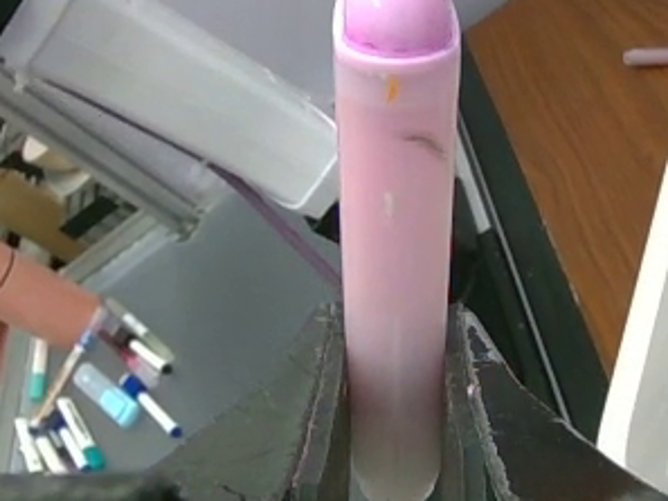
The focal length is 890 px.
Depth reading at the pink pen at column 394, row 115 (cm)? Around 9.8 cm.
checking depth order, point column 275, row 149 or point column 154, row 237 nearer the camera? Point column 275, row 149.
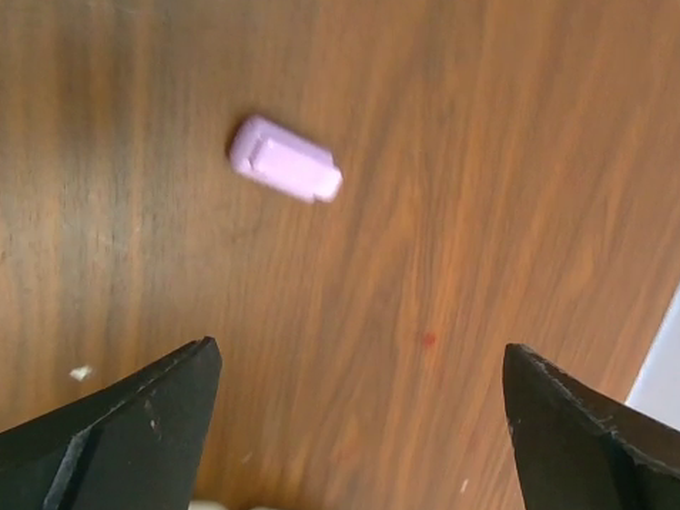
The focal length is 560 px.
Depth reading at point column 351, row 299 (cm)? Around 29.9 cm.
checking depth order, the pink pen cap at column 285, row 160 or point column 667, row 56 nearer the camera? The pink pen cap at column 285, row 160.
